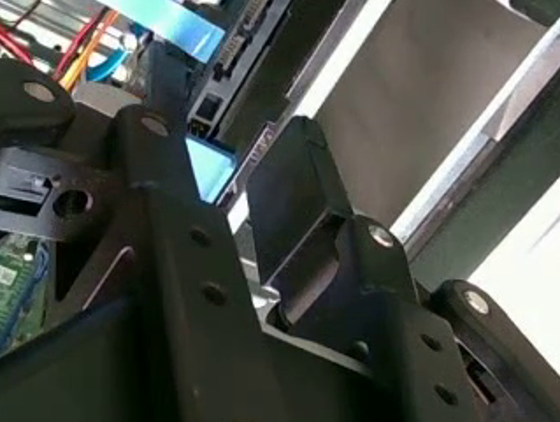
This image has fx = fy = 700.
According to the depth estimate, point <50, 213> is 10.7 cm from the camera.
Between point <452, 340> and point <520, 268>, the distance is 36.7 cm.
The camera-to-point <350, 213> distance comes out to 13.1 cm.
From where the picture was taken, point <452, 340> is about 10.4 cm away.
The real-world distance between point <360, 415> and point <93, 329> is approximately 3.5 cm.
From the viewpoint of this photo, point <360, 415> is 9.0 cm away.
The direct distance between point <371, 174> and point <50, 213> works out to 18.6 cm.
